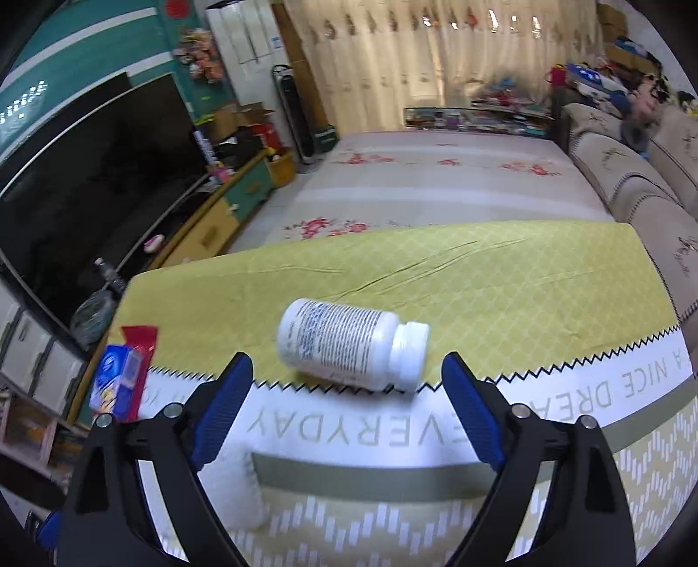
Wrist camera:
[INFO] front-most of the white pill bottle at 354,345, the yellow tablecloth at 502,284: The white pill bottle.
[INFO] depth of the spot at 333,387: 0.167 metres.
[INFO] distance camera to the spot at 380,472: 0.125 metres.
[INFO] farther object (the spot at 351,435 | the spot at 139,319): The spot at 139,319.
